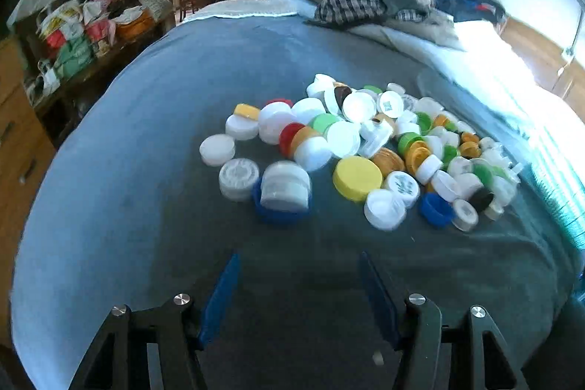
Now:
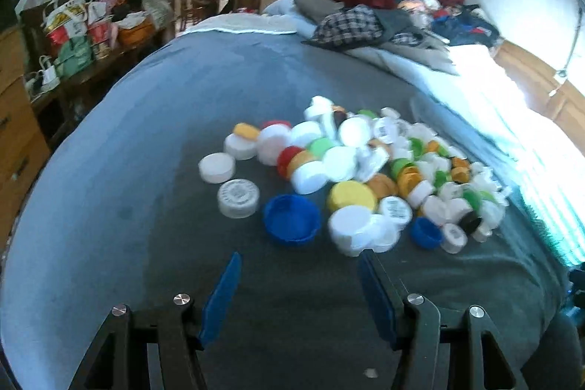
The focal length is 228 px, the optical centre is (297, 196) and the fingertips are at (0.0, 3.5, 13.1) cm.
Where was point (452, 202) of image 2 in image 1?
[463, 178]
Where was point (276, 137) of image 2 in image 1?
[277, 116]
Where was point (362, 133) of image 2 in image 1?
[367, 108]
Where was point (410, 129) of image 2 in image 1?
[417, 104]
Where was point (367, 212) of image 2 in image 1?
[374, 188]
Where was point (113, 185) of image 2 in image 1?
[116, 176]
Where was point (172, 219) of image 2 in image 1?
[174, 206]
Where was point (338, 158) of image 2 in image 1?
[342, 134]
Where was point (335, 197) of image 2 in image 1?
[340, 174]
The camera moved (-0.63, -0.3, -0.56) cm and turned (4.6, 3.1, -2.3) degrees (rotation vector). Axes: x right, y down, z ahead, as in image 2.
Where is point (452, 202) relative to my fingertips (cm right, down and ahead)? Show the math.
Match in image 1: (463, 178)
Lens distortion: too large to triangulate
Estimated depth ~ 18.5 cm
Right of the camera ~ 15.2 cm
Down from the camera ~ 0.6 cm
Offset = (right, down, depth) - fingertips = (15.2, 0.6, 18.5) - (0.0, 3.5, 13.1) = (15.2, -2.9, 5.4) cm
Between the fingers? no
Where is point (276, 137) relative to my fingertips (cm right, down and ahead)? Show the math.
Match in image 1: (277, 116)
Lens distortion: small
With the camera's turn undone = (277, 116) rotated by (-4.6, -3.1, 2.3) degrees = (268, 135)
Parallax in x = 268 - 276 = -8 px, too small to triangulate
Estimated depth ~ 19.4 cm
Right of the camera = (x - centre x) * depth / focal length = (276 - 297) * 19.4 / 228 = -1.8 cm
Down from the camera = (y - centre y) * depth / focal length = (137 - 196) * 19.4 / 228 = -5.0 cm
Offset = (right, down, depth) - fingertips = (-1.8, -5.0, 19.4) - (0.0, 3.5, 13.1) = (-1.8, -8.5, 6.3) cm
Between the fingers? no
